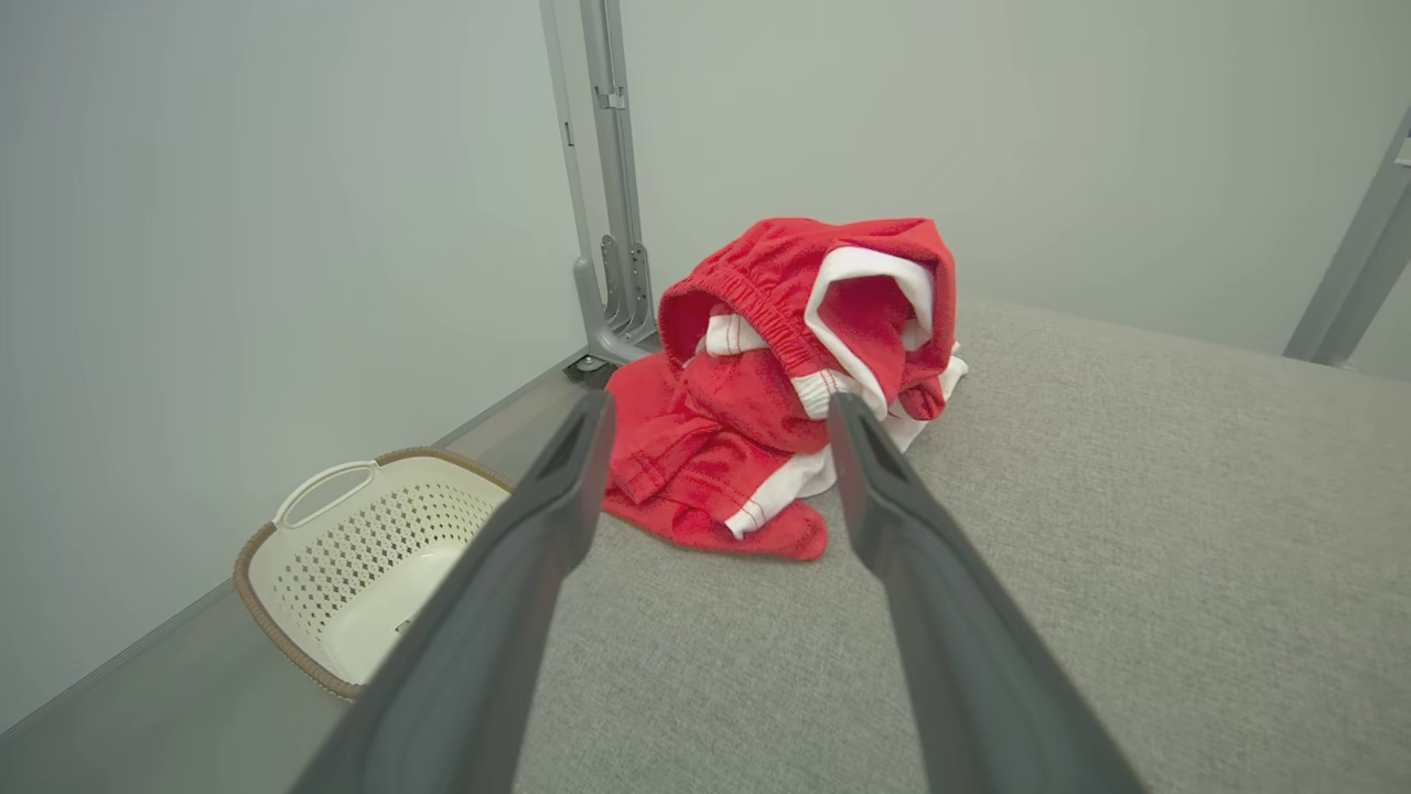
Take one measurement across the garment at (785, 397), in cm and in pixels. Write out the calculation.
Physical size ≈ 17.1 cm
Endpoints: (781, 554), (791, 218)
Size in pixels = √((791 − 781)² + (554 − 218)²) = 336 px
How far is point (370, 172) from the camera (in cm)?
61.2
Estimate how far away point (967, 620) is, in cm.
6.3
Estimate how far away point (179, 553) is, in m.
0.537
